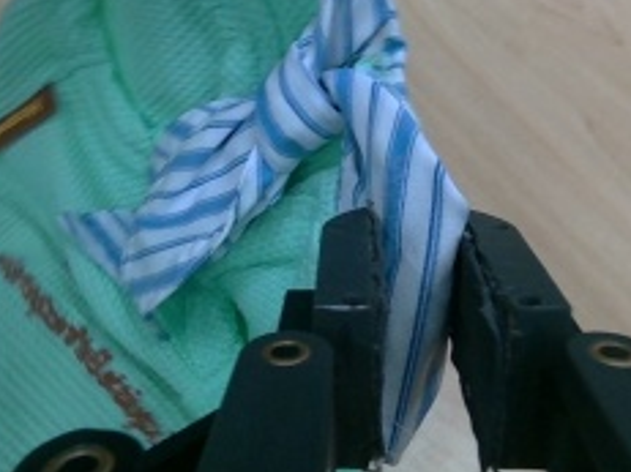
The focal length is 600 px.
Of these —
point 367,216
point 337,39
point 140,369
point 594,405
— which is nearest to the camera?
point 594,405

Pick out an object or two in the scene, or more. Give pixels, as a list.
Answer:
- knot (331, 80)

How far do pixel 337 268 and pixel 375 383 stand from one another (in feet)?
0.053

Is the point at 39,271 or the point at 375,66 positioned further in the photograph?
the point at 39,271

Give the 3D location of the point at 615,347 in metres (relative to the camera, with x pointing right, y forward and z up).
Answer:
(0.036, 0.068, -0.013)

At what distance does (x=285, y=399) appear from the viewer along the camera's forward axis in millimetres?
63

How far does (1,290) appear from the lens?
184 mm

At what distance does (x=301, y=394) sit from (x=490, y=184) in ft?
0.576

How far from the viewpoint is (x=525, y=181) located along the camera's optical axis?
0.729 ft

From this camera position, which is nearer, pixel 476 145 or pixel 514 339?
pixel 514 339

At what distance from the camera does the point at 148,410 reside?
0.172m

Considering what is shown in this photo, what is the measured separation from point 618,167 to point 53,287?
208mm

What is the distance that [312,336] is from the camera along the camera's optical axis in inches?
2.83

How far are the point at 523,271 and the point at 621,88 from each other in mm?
207

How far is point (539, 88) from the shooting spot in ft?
0.796

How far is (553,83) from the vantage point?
24.4cm

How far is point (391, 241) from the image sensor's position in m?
0.094

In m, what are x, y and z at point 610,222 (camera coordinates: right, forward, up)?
(0.112, 0.217, 0.005)
